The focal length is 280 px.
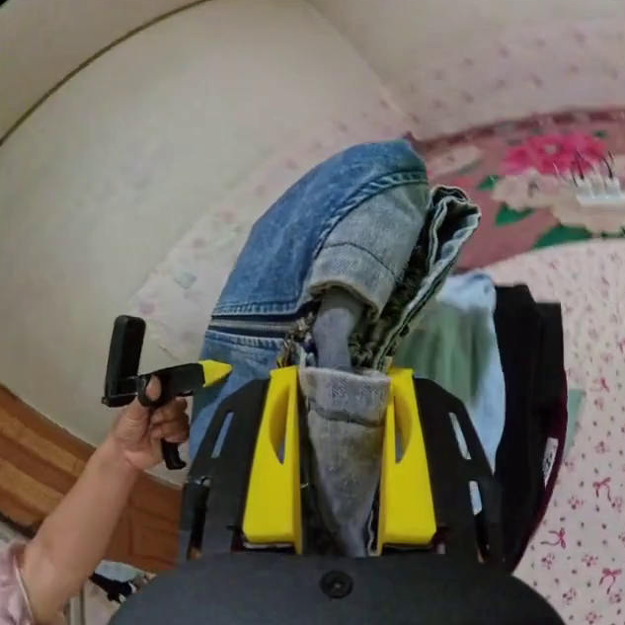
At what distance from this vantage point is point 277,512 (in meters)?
0.06

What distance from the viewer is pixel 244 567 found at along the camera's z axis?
0.127ft

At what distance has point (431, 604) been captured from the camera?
28 millimetres

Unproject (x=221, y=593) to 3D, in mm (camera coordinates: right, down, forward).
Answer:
(-19, 52, 33)

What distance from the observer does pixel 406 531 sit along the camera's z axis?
49mm

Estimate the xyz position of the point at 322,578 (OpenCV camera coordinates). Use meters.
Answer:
(0.001, 0.049, 0.036)

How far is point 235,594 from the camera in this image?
0.109 feet

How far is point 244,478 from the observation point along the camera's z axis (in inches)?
2.59

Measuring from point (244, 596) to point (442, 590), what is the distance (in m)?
0.04

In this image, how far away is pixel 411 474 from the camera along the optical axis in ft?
0.21

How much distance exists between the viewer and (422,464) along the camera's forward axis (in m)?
0.07

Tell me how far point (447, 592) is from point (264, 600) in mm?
36

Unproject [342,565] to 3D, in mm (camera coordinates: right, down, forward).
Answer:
(5, 49, 39)

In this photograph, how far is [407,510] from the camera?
2.12 inches
